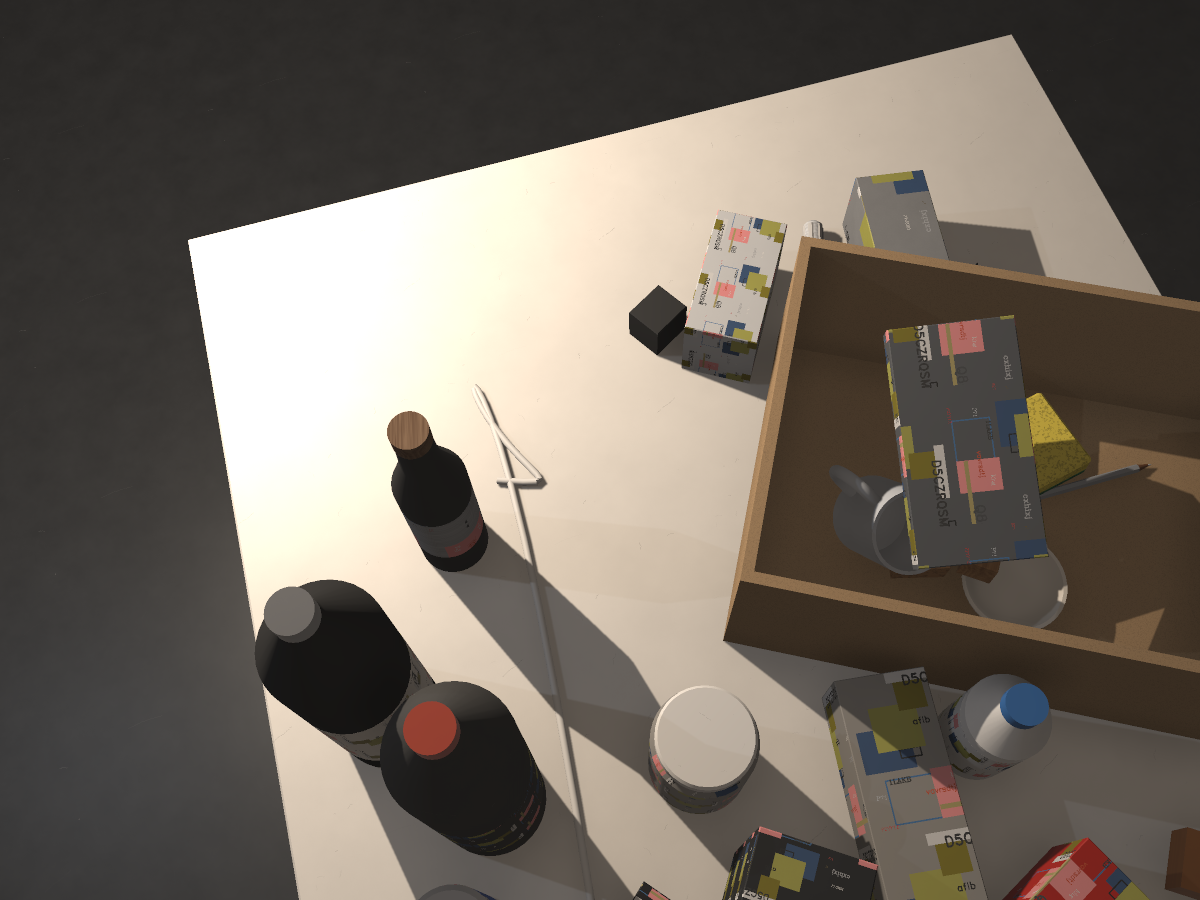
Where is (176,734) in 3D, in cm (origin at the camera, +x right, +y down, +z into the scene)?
(-61.0, 41.0, 165.0)

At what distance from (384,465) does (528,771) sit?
0.376m

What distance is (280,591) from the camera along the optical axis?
678 millimetres

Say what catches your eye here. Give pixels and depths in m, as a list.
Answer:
- bowl [1021,592]: 0.978 m
- pencil [1094,480]: 1.014 m

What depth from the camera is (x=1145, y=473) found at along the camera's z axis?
1023 mm

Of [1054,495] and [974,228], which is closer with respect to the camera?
[1054,495]

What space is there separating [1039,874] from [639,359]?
548 mm

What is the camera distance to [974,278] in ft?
3.029

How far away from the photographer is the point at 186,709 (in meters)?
1.664

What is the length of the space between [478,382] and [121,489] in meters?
0.977

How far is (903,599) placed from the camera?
982 mm

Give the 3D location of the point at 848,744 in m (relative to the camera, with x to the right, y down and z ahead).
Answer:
(0.190, 0.225, 0.877)

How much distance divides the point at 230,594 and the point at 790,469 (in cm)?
103.1

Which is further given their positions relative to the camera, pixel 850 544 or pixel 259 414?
pixel 259 414

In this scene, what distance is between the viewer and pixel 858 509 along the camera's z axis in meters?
0.917

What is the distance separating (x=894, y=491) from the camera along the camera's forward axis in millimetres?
896

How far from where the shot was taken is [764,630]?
92.0 centimetres
